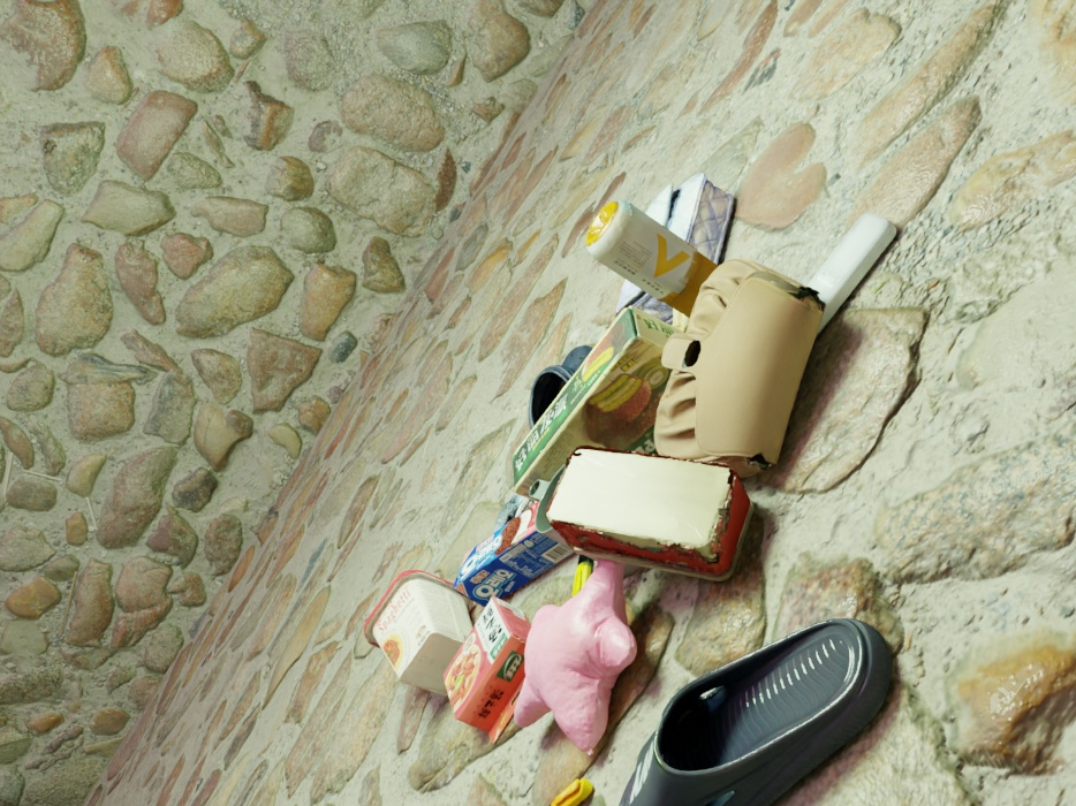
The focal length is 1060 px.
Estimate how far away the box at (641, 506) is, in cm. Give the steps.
Edges: (535, 487), (747, 529)
True span ≈ 19.0 cm
Apparent span = √((747 − 535)² + (529 − 487)²) = 216 px
Depth = focal length × true span / apparent span = 1060 × 19.0 / 216 = 93.2 cm
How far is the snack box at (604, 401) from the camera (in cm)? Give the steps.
Edges: (658, 318), (522, 495)
True span ≈ 23.5 cm
Apparent span = √((658 − 522)² + (495 − 318)²) = 223 px
Depth = focal length × true span / apparent span = 1060 × 23.5 / 223 = 111.7 cm
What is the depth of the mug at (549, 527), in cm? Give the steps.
Edges: (561, 468), (631, 575)
True span ≈ 13.1 cm
Apparent span = √((631 − 561)² + (575 − 468)²) = 128 px
Depth = focal length × true span / apparent span = 1060 × 13.1 / 128 = 108.5 cm
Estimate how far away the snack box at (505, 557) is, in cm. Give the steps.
Edges: (453, 586), (536, 525)
True span ≈ 12.2 cm
Apparent span = √((536 − 453)² + (586 − 525)²) = 103 px
Depth = focal length × true span / apparent span = 1060 × 12.2 / 103 = 125.6 cm
